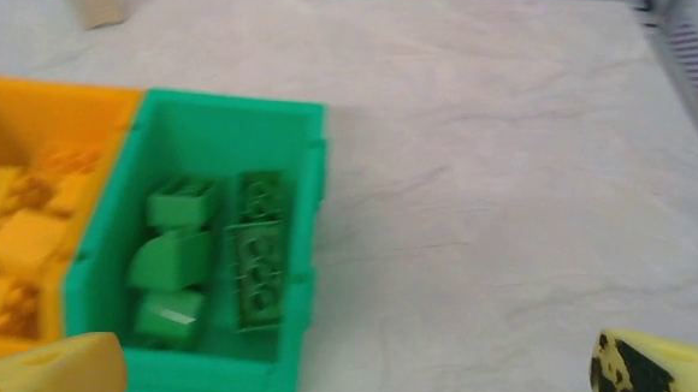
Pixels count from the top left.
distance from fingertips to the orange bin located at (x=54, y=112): 31.3 centimeters
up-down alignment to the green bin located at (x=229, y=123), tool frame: down by 3.3 centimeters
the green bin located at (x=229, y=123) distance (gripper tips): 24.7 centimeters
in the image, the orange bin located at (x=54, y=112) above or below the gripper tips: above
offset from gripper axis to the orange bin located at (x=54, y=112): left by 20.3 centimeters, down by 2.7 centimeters
